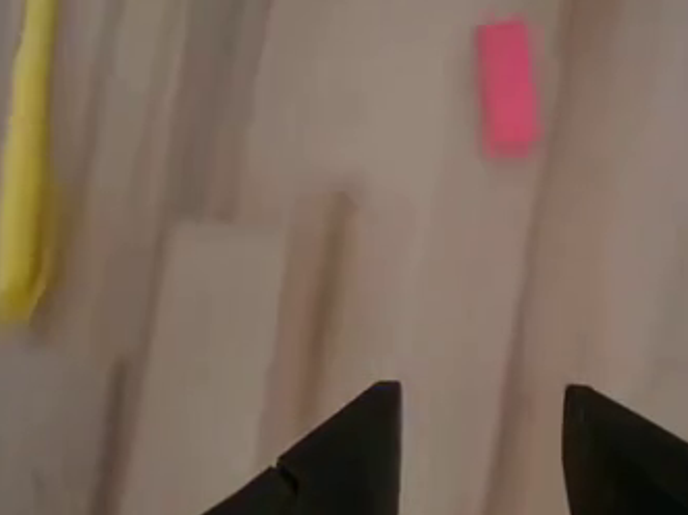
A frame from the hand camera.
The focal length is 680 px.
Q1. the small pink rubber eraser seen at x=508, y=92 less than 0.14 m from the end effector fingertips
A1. no

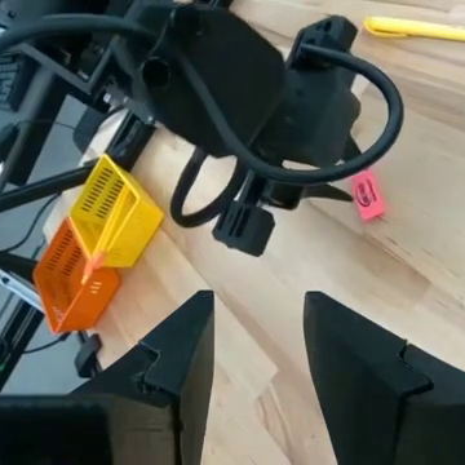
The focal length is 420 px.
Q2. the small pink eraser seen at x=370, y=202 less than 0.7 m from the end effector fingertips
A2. yes

